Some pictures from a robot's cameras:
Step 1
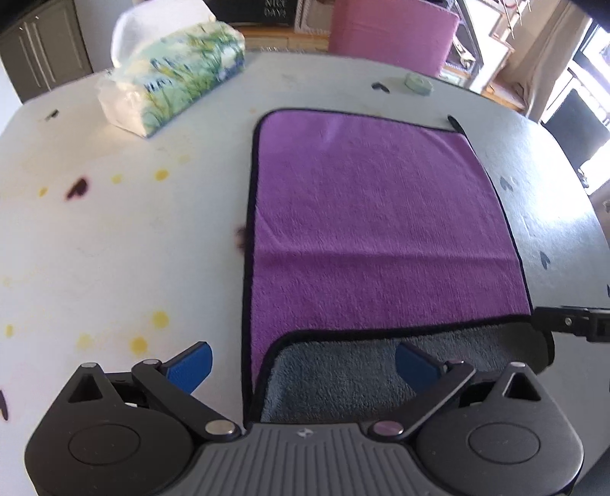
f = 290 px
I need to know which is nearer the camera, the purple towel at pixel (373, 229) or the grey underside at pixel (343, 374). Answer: It's the grey underside.
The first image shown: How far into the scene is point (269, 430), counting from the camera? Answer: 6 cm from the camera.
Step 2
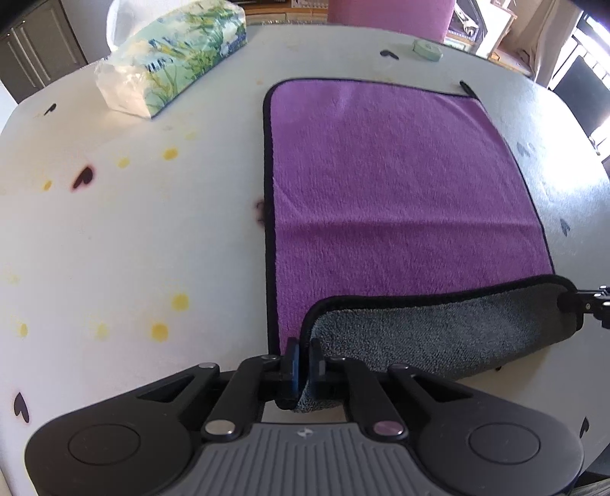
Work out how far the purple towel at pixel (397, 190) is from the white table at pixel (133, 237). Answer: About 22 cm.
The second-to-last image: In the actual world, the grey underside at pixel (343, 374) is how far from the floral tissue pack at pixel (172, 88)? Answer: I get 30 cm.
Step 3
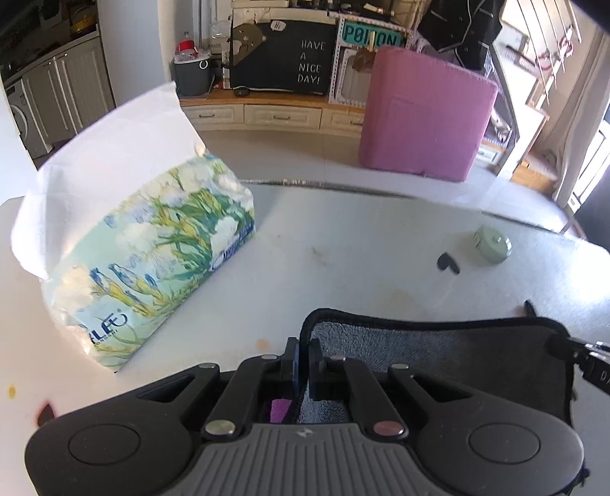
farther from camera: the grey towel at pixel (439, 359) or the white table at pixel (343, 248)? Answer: It's the white table.
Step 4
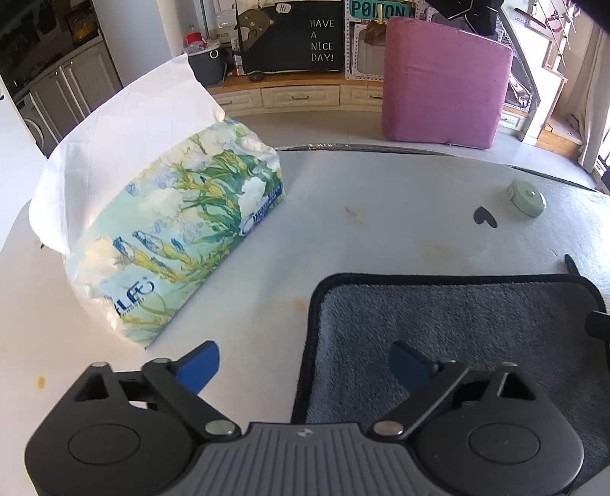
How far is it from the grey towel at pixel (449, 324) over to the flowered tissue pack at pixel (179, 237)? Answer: They're about 19 cm apart.
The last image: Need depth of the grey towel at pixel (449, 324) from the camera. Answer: It's roughly 18 cm from the lens.
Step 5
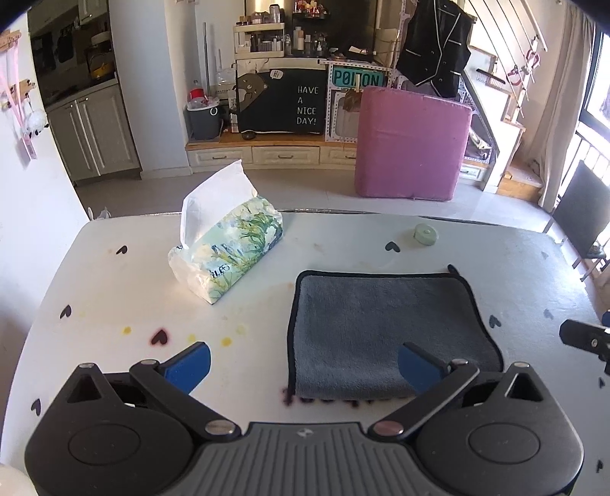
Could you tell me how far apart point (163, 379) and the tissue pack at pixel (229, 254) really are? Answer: 31 cm or so.
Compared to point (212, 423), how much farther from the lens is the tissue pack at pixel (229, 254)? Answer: The gap is 32 cm.
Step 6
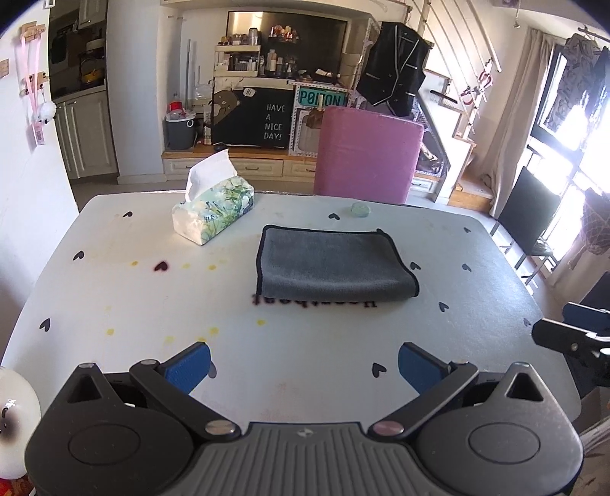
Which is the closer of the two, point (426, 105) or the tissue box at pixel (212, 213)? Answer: The tissue box at pixel (212, 213) is nearer the lens.
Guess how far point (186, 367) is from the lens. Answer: Depth: 11 cm.
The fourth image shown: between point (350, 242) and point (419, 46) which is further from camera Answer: Looks like point (419, 46).
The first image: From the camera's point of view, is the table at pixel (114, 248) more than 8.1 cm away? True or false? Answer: true
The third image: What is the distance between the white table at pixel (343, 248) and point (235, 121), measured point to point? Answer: Roughly 169 cm in a straight line.
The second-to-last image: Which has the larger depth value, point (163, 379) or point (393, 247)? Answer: I'd go with point (393, 247).
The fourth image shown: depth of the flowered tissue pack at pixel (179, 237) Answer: Roughly 16 cm.
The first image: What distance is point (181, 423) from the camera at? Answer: Approximately 6 cm.
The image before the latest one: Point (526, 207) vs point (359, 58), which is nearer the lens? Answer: I'd say point (359, 58).
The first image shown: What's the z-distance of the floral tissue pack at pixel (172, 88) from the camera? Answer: Close to 21 cm.
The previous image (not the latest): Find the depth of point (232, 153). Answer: 186 cm from the camera.
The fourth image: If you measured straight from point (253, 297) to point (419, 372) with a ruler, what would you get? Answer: It comes to 13 cm.
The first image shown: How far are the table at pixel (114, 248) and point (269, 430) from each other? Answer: Close to 21 cm.
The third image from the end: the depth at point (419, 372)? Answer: It's roughly 11 cm from the lens.
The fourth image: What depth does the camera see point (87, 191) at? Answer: Somewhere near 13 cm.
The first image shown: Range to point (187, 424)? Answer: Maybe 6 cm.
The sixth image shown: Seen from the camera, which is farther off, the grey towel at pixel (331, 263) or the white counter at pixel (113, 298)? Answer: The grey towel lies farther out.
